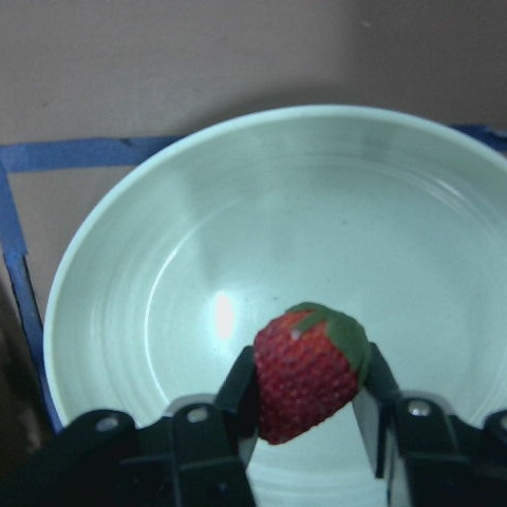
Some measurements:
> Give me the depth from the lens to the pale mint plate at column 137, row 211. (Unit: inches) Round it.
7 in
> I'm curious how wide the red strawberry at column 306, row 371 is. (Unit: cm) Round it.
3 cm
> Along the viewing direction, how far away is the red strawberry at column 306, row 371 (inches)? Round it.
5 in
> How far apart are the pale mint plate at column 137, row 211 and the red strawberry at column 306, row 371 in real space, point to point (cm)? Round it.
8 cm
